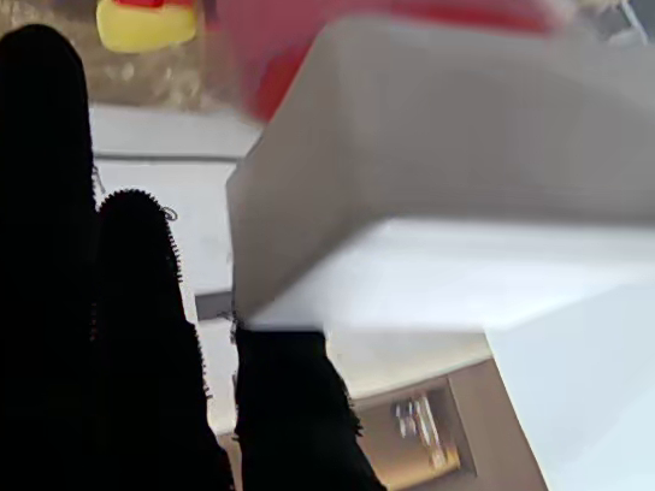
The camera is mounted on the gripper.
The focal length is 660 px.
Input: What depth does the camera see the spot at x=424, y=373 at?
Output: 0.942 meters
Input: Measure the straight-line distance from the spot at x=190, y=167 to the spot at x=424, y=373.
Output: 0.416 meters
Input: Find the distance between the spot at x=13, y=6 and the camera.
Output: 0.441 meters
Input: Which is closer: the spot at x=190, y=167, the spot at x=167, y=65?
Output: the spot at x=167, y=65
